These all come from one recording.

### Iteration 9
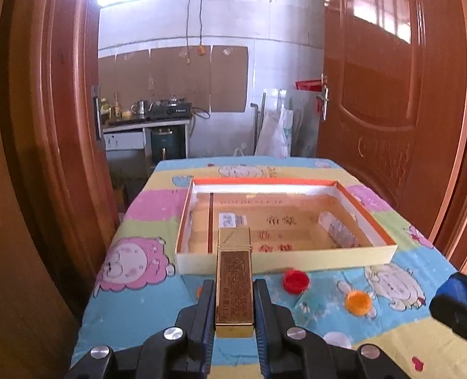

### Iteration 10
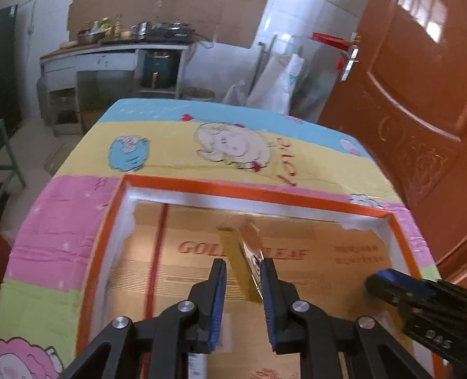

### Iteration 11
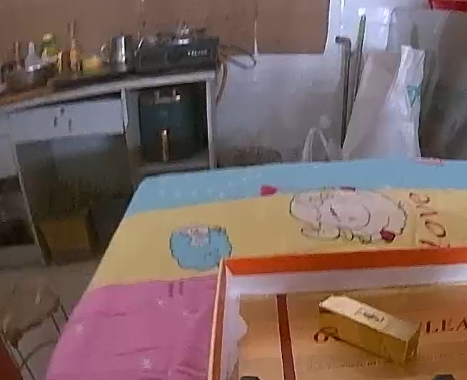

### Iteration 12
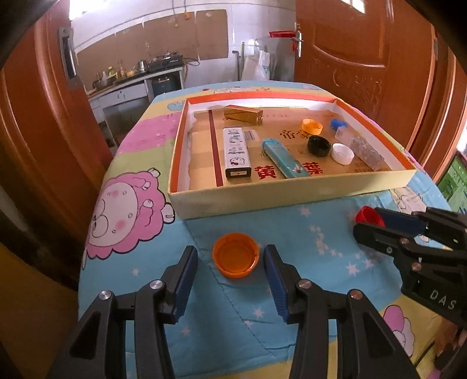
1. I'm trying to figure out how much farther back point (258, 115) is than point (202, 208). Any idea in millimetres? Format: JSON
{"value_mm": 96}
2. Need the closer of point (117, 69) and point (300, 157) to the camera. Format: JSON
{"value": "point (300, 157)"}
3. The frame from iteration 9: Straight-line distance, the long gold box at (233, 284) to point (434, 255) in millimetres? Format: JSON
{"value_mm": 397}
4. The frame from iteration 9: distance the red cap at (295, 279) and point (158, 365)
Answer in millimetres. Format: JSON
{"value_mm": 228}
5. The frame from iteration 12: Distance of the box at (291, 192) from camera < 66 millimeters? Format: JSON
{"value": false}
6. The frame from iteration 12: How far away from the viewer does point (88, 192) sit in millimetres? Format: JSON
{"value_mm": 168}
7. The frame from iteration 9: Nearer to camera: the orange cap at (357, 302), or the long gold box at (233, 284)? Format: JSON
{"value": "long gold box"}
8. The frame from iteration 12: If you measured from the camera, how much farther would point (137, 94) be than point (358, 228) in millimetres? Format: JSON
{"value_mm": 1107}
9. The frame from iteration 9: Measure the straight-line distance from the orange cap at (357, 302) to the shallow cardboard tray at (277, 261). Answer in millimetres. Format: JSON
{"value_mm": 105}
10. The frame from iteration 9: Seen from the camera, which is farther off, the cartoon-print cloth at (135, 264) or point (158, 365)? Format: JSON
{"value": "cartoon-print cloth at (135, 264)"}
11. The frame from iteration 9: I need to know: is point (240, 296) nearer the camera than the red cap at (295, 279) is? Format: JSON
{"value": true}
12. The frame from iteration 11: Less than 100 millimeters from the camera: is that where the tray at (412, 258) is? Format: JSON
{"value": false}
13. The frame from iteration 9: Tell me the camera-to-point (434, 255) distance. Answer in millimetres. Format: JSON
{"value_mm": 298}
